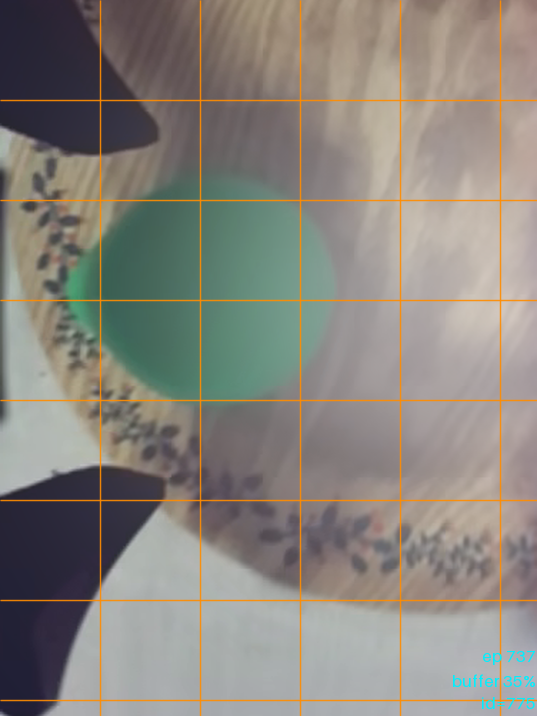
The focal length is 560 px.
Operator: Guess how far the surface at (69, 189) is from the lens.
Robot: About 18.5 cm.
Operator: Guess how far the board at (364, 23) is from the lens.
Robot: About 14.9 cm.
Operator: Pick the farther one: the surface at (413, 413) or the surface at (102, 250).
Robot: The surface at (413, 413).
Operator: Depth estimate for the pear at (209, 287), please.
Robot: About 12.5 cm.
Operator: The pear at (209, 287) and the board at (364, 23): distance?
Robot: About 10.1 cm.
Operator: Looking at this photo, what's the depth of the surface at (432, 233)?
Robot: About 15.3 cm.
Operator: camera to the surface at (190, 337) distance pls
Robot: About 12.8 cm.
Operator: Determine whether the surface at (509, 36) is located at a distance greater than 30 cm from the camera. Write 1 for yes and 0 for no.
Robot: 0
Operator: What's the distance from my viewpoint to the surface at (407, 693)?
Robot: About 17.4 cm.
